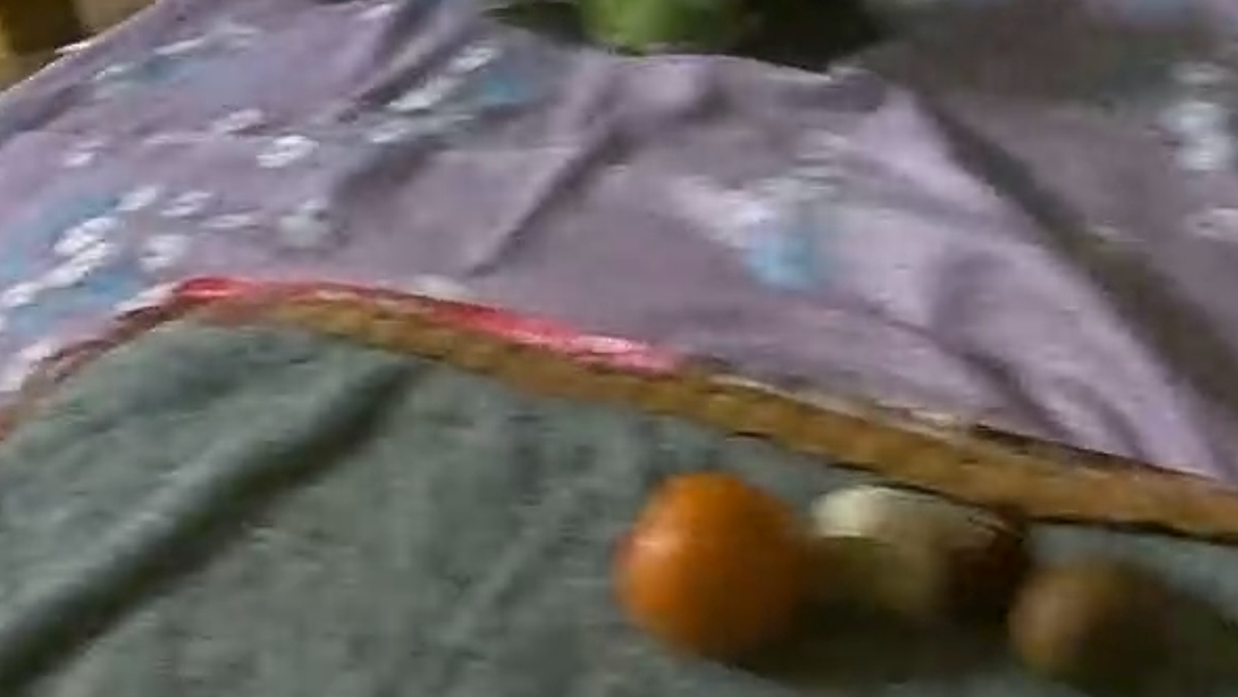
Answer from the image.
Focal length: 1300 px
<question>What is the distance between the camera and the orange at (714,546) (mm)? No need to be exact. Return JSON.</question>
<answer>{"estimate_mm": 239}</answer>
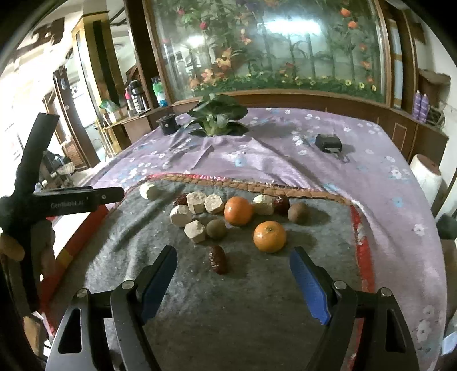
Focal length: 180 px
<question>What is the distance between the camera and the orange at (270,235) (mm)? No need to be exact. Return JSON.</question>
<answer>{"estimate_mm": 167}</answer>
